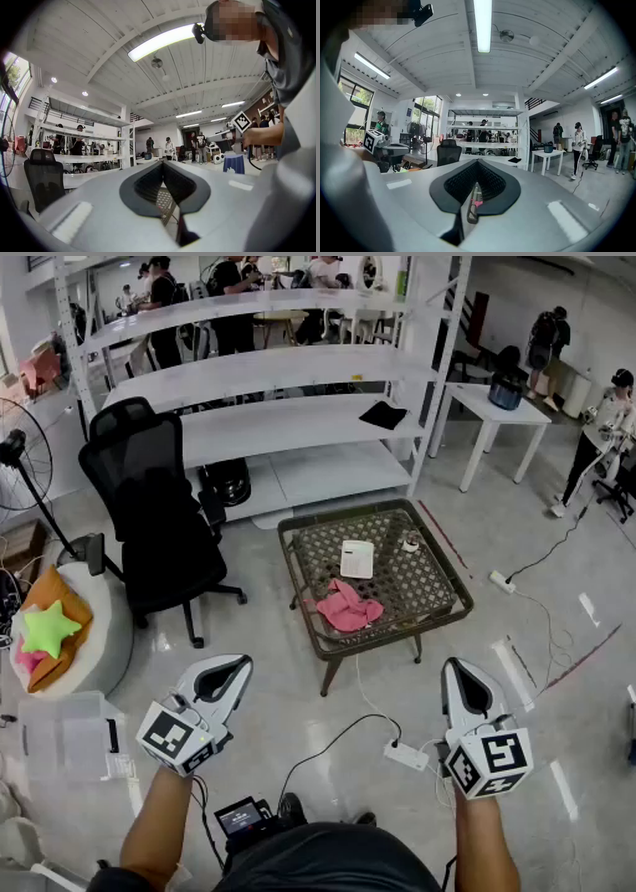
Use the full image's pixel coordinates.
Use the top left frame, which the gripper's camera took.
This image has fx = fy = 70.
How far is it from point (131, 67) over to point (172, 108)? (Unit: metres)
Approximately 2.54 meters
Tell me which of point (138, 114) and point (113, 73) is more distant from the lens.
Point (138, 114)
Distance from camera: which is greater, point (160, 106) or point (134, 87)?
Point (160, 106)
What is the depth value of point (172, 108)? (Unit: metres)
Approximately 3.50 meters
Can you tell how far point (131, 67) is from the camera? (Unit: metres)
Approximately 1.37 meters
